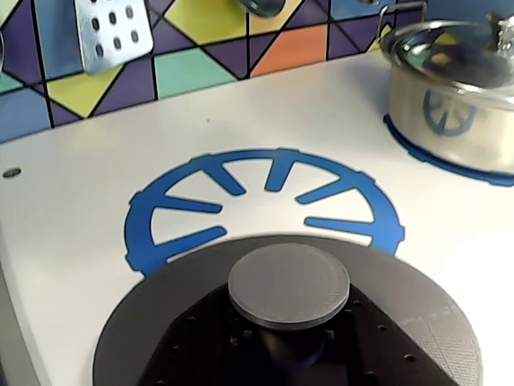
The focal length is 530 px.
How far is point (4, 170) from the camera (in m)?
0.215
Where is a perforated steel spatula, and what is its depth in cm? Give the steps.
Position in the image: (112, 31)
Edge pixels: (79, 37), (150, 28)
Span in pixels = √((150 - 79)² + (37 - 28)²) = 72 px
True span ≈ 3.1 cm
Distance from the camera = focal length × true span / span in pixels = 530 × 3.1 / 72 = 22.8 cm
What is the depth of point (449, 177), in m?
0.211
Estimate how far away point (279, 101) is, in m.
0.275
